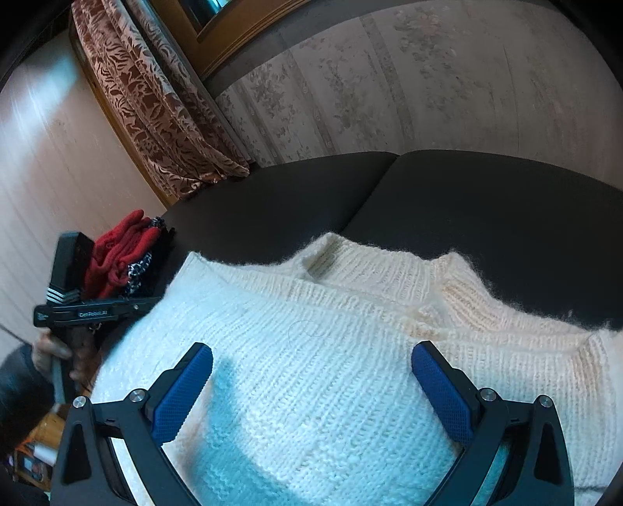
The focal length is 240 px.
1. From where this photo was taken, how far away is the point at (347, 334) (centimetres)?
approximately 12.9 cm
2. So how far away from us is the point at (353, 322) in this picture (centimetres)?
approximately 13.5 cm
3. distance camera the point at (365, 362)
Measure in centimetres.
approximately 11.2 cm
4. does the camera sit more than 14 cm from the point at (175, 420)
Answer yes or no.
no
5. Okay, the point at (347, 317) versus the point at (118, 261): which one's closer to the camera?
the point at (347, 317)
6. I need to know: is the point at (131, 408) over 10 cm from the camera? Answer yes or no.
no
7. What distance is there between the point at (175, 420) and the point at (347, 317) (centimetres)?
approximately 10.6 cm
